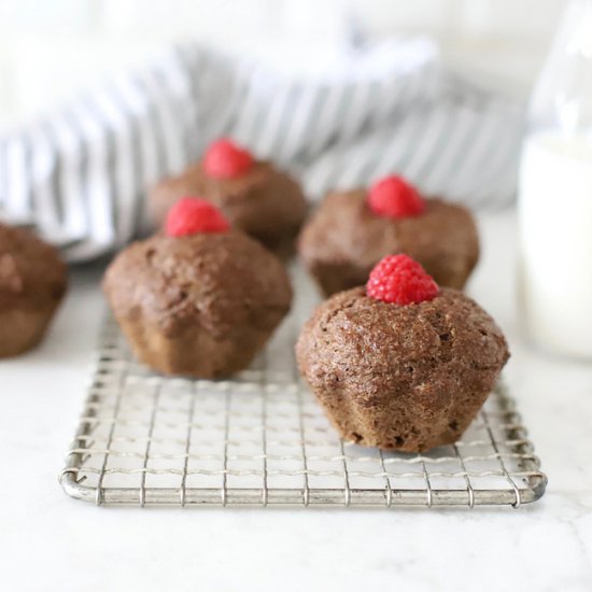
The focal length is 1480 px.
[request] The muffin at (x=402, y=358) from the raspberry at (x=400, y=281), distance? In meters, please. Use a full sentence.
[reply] From the muffin at (x=402, y=358) to the raspberry at (x=400, y=281) it is 0.031 m.
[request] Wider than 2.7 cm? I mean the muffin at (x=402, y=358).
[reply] yes
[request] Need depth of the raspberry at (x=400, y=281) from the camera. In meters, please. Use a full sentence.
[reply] The raspberry at (x=400, y=281) lies at roughly 0.478 m from the camera.
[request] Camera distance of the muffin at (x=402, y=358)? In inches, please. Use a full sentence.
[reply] Looking through the camera, the muffin at (x=402, y=358) is about 18.1 in away.
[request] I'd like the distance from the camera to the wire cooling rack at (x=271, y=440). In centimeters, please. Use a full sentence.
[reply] Seen from the camera, the wire cooling rack at (x=271, y=440) lies at a depth of 48.1 cm.
